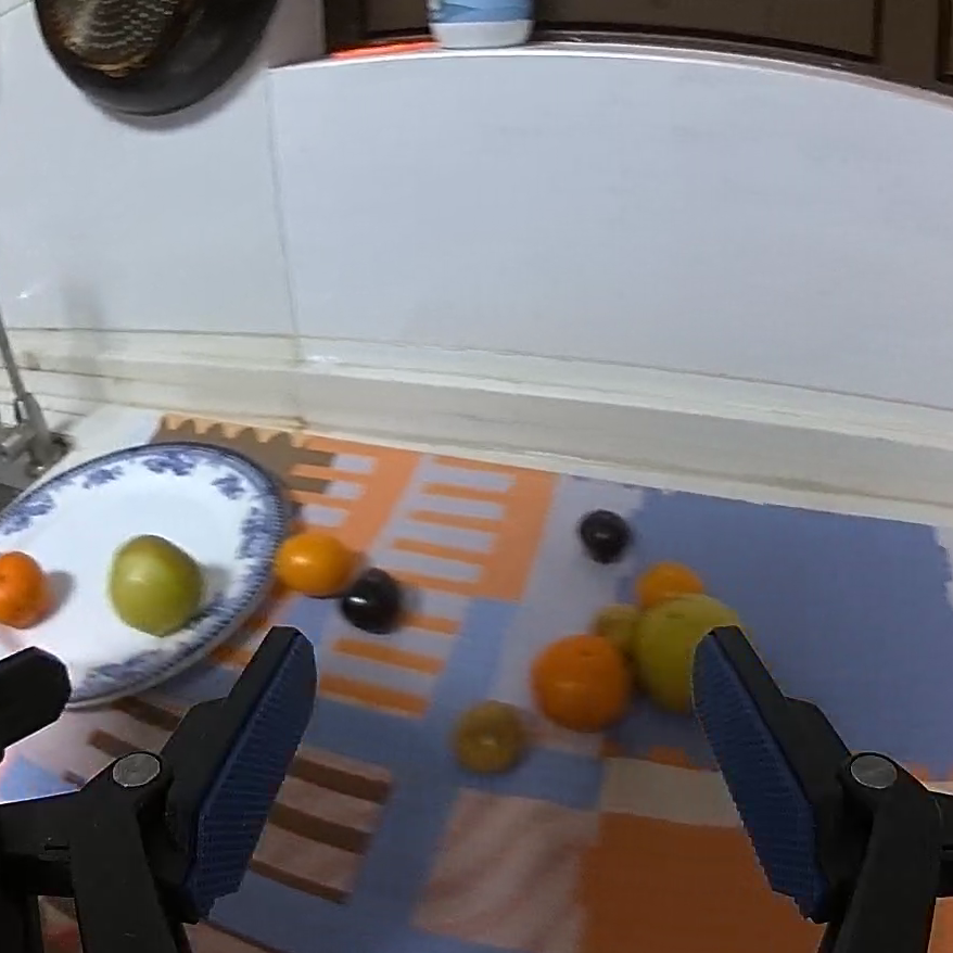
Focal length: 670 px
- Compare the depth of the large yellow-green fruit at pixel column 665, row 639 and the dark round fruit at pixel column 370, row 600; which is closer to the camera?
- The large yellow-green fruit.
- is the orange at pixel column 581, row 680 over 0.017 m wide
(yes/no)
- Yes.
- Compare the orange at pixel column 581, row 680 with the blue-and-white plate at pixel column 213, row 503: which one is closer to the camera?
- The orange.
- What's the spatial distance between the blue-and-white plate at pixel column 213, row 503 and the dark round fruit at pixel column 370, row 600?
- About 0.146 m.
